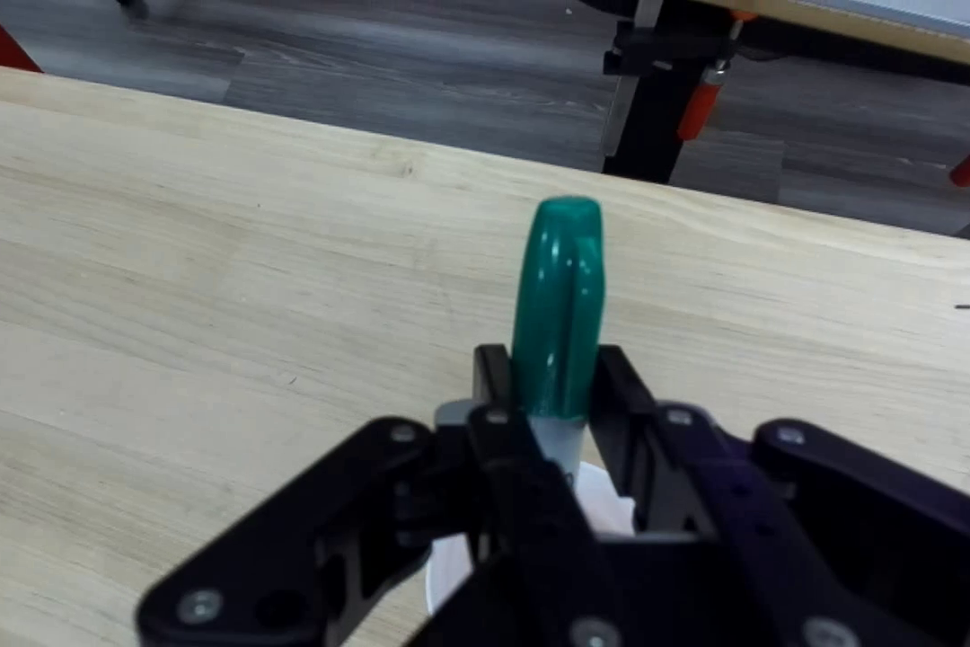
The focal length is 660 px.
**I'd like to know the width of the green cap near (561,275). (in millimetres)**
Approximately 20 millimetres.

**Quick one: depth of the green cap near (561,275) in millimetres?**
Approximately 150 millimetres.

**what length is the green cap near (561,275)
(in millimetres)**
Approximately 52 millimetres.

